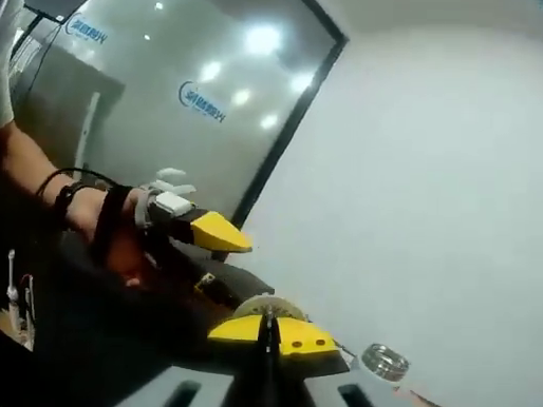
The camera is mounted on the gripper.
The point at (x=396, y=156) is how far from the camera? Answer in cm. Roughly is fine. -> Approx. 68 cm.
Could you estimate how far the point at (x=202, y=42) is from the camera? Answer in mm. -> Approx. 754 mm.
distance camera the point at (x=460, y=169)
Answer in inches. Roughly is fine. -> Approx. 20 in.
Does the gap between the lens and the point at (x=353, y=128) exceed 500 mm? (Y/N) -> Y.
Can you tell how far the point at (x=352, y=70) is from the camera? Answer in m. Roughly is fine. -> Approx. 1.04 m.
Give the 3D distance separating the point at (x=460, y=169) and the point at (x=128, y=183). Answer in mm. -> Approx. 1181 mm.
